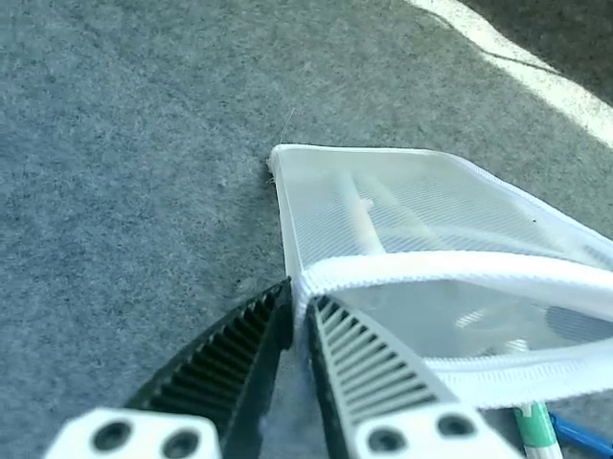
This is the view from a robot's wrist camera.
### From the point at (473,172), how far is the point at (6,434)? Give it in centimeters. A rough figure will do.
about 36 cm

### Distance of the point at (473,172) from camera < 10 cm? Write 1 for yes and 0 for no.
0

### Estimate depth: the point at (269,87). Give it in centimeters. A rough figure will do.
about 34 cm

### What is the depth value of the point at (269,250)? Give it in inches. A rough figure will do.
about 12 in

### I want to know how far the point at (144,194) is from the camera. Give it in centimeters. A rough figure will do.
about 31 cm

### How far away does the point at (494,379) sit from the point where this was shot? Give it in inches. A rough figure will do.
about 5 in

